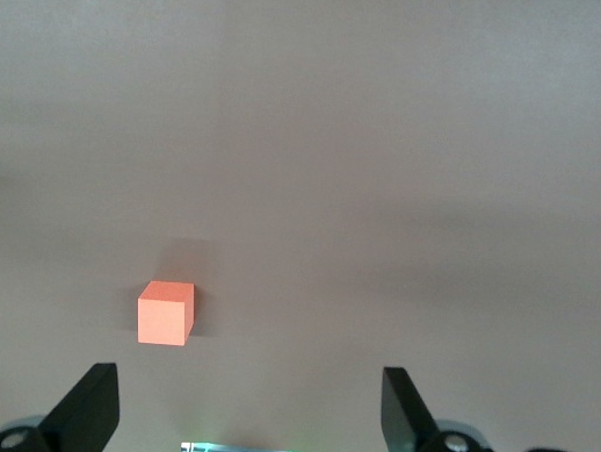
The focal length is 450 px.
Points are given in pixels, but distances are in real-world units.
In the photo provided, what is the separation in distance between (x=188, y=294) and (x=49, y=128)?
27.8cm

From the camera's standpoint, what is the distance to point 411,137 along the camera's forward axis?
0.57 metres

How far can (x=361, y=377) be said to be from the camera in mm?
678

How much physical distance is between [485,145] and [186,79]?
38.7 cm

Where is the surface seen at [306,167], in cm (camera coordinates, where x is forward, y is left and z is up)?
(58.0, -0.8, 7.5)

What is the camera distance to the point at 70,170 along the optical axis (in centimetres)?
57.0

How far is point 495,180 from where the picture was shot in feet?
1.95

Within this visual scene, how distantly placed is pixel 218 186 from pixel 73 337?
31.6 centimetres

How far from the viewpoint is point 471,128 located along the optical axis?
0.57 m

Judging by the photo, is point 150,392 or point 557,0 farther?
point 150,392

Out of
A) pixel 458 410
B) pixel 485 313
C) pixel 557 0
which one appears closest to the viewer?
pixel 557 0

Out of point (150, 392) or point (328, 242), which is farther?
point (150, 392)

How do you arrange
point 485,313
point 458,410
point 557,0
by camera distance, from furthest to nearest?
point 458,410 → point 485,313 → point 557,0

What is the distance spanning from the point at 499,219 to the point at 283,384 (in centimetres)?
38.7

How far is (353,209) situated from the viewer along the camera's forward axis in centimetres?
59.9

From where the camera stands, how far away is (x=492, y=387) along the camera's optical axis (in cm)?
69.0

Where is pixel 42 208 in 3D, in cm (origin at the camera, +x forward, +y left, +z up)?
(58.5, 34.6, 2.3)

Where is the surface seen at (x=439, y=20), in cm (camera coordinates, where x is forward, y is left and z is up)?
(53.1, -16.5, 24.5)

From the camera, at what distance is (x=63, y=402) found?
123 mm

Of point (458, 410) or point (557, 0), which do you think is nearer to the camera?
point (557, 0)

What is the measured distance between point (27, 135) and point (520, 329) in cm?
72.6

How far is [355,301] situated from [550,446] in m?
0.41

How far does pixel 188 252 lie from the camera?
0.61 meters
